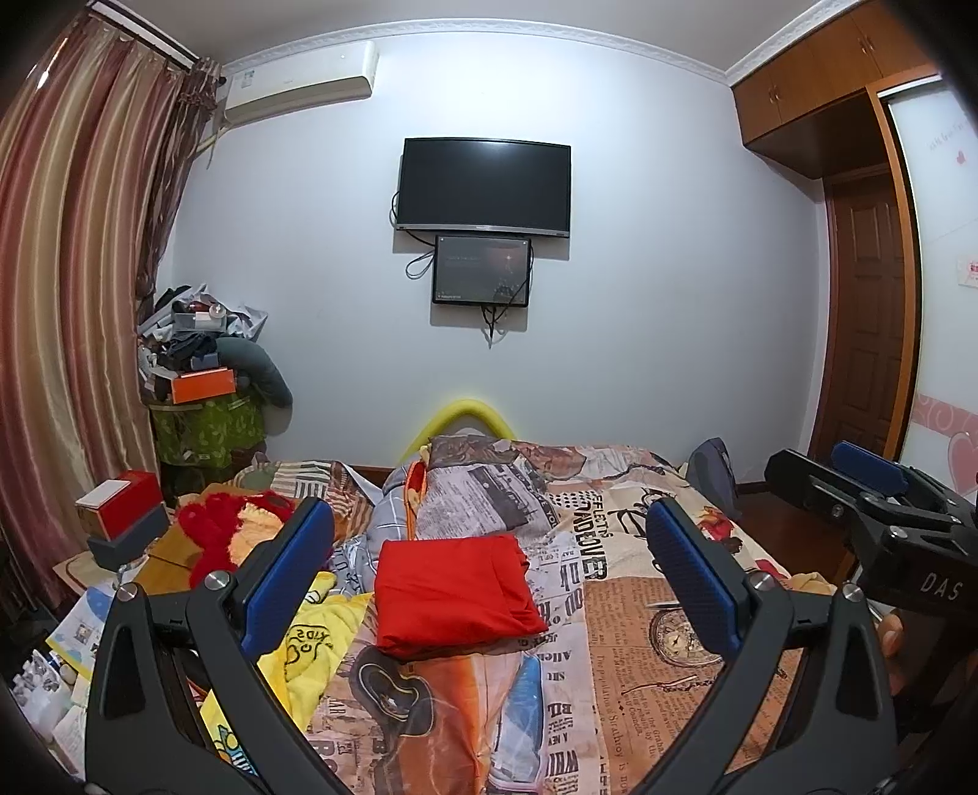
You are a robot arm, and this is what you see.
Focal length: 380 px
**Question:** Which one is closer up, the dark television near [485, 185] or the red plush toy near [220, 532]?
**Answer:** the red plush toy

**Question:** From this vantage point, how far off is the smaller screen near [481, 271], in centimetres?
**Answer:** 145.5 centimetres

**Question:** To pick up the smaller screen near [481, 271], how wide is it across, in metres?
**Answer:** 0.395 metres

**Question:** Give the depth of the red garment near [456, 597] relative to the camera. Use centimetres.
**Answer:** 47.5 centimetres

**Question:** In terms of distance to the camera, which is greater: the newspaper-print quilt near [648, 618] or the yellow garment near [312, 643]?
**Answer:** the newspaper-print quilt

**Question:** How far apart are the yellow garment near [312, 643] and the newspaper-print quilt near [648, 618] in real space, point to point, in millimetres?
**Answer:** 449 millimetres

